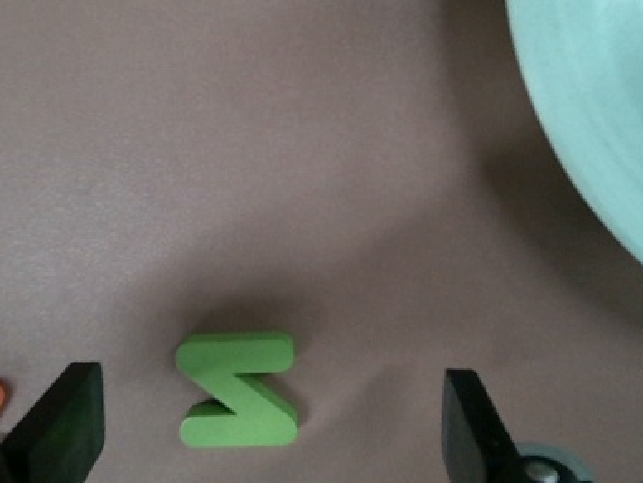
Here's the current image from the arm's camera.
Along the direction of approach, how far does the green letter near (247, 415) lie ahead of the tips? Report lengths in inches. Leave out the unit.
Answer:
0.4
